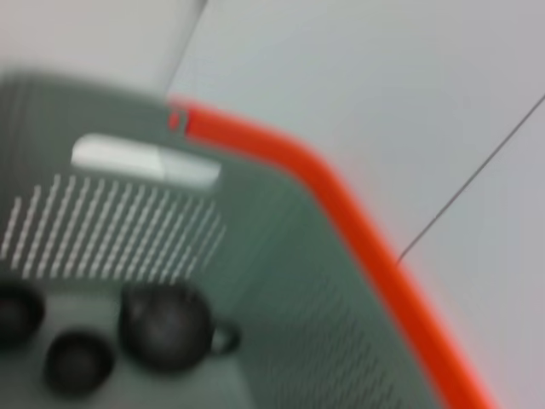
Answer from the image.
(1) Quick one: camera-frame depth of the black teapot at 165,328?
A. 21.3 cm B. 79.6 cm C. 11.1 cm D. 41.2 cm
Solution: D
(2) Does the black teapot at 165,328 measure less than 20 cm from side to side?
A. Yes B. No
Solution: A
